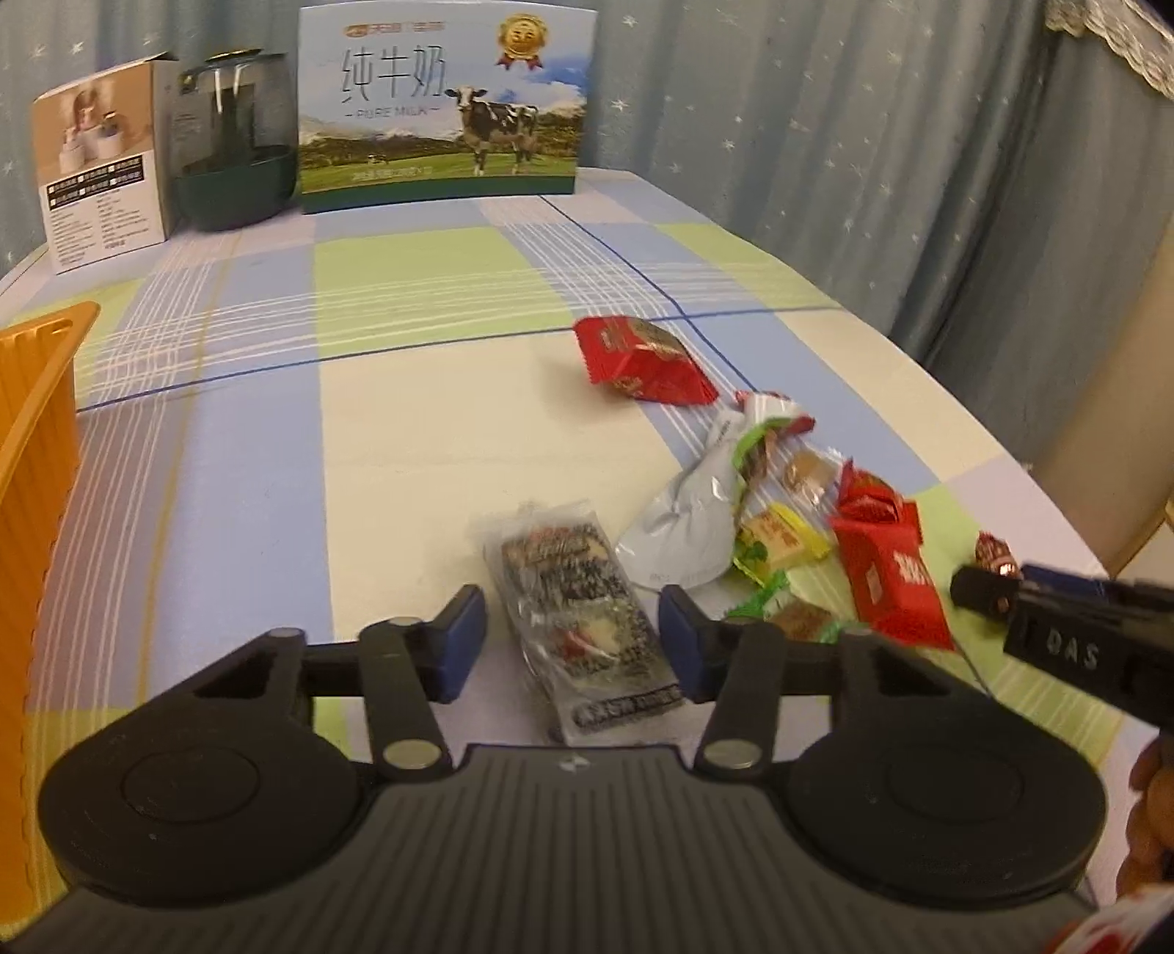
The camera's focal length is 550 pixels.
**I'm curious how wide the red packet is. [mm]**
about 37mm

**distance camera the milk carton box
[mm]**
about 409mm

**How long would the red packet be if I held it up to a ruler (mm)?**
about 65mm

**please estimate depth for the dark jar
[mm]**
about 346mm

